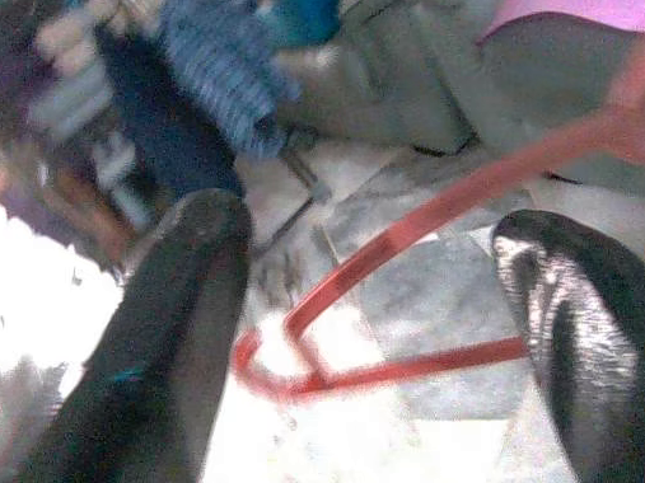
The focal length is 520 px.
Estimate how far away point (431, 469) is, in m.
0.83
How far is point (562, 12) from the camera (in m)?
0.80
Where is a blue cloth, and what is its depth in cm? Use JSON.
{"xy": [218, 51], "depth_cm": 89.0}
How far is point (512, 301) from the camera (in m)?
0.10
